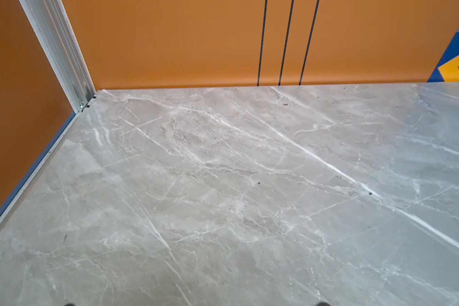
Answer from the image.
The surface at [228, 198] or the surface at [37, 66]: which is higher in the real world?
surface at [37, 66]

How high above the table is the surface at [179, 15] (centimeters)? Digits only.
9.4

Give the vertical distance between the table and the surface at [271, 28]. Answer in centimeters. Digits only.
6.9

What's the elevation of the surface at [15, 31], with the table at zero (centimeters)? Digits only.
10.7

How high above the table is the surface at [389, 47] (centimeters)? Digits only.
3.6

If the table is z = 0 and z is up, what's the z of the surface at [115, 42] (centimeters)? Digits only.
6.1

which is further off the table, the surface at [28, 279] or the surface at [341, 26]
surface at [341, 26]

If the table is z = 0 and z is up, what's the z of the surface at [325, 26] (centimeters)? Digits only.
6.9

